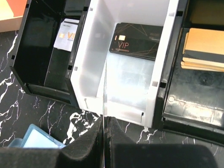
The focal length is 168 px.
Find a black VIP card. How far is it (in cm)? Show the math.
Location: (136, 39)
Edge pixels: (132, 56), (138, 24)
Size in pixels = sqrt((138 - 132)^2 + (56 - 24)^2) = 33 px
Actual size ≈ 5.7 cm
Depth = focal length * actual size / size in pixels = 168 * 5.7 / 33 = 29.0 cm
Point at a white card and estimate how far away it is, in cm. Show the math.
Location: (65, 37)
Edge pixels: (61, 49), (69, 19)
Size in pixels = sqrt((69 - 61)^2 + (49 - 19)^2) = 31 px
Actual size ≈ 6.3 cm
Depth = focal length * actual size / size in pixels = 168 * 6.3 / 31 = 34.1 cm
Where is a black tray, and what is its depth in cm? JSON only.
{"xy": [29, 69], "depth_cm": 30.2}
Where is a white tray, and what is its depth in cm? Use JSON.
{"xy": [88, 60], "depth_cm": 25.4}
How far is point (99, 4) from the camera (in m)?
0.240
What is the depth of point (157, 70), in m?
0.202
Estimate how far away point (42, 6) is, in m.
0.295
